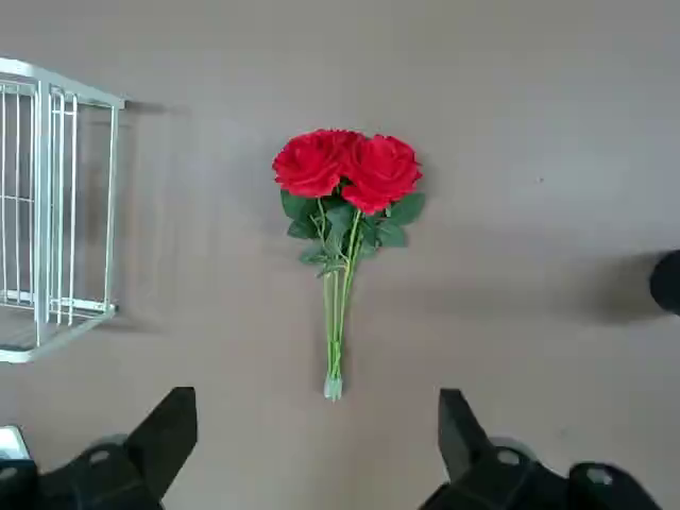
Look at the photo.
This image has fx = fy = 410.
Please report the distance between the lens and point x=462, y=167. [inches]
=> I'd say 23 inches.
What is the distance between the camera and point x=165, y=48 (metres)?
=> Around 0.56 metres.
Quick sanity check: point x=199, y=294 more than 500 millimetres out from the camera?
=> yes
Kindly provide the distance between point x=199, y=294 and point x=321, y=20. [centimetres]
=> The distance is about 43 centimetres.
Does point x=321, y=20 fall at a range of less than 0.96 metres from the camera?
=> yes
